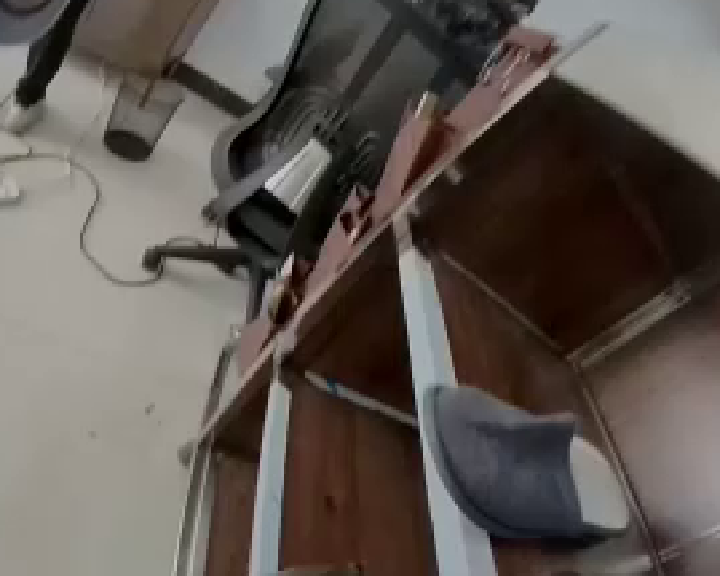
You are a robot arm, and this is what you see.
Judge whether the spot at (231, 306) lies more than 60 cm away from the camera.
yes
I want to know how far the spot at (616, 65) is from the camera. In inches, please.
12.4 in
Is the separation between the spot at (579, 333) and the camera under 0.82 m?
yes
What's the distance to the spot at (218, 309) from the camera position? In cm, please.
125.4 cm
